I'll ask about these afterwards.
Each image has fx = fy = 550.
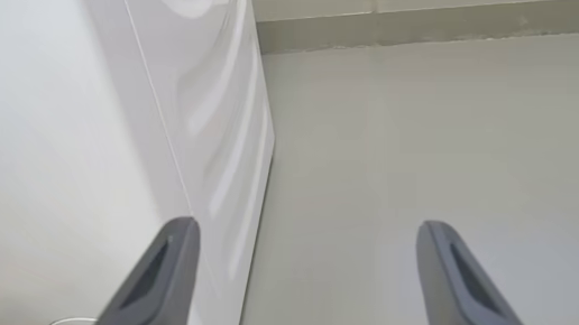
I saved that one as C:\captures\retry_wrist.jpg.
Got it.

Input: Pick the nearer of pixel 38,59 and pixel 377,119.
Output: Pixel 38,59.
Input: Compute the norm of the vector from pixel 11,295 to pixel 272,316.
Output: Approximately 25.6cm.
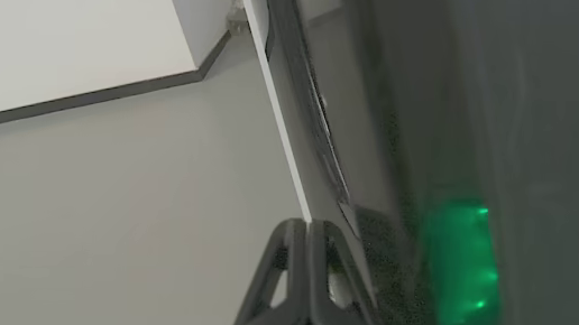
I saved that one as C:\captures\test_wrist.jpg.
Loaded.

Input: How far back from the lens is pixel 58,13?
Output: Approximately 149.8cm.
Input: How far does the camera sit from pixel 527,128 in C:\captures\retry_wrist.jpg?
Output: Approximately 79.0cm.
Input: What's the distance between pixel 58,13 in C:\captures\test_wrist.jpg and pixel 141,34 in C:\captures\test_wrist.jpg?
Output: Approximately 23.6cm.
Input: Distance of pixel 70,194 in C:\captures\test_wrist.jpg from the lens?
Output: Approximately 119.5cm.
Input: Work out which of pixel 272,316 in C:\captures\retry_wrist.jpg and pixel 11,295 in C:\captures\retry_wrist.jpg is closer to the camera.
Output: Pixel 11,295 in C:\captures\retry_wrist.jpg.
